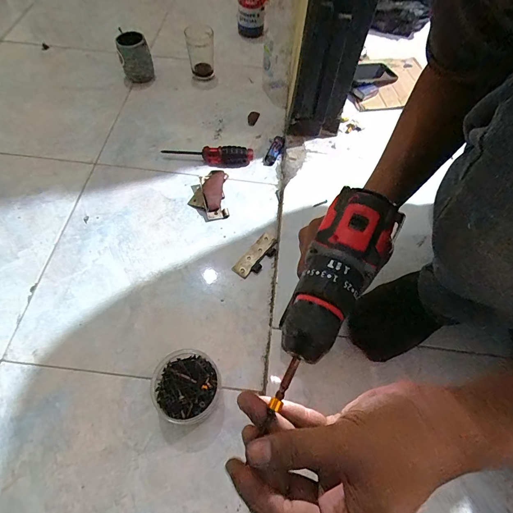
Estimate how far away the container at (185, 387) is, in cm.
45.3
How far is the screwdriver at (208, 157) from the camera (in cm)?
67.9
